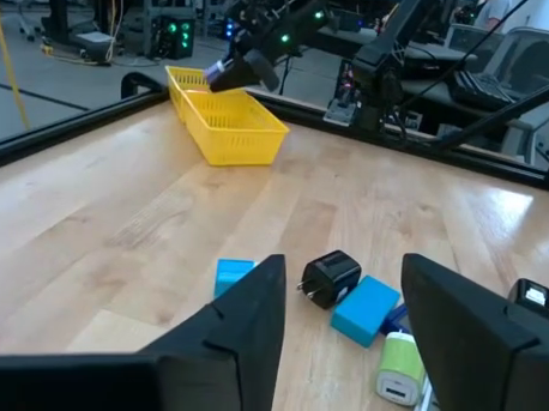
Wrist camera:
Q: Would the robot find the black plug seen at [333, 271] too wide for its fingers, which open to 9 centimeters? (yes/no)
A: No.
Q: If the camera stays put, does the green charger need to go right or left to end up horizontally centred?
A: Left.
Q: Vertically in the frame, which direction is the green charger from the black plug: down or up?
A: Down.
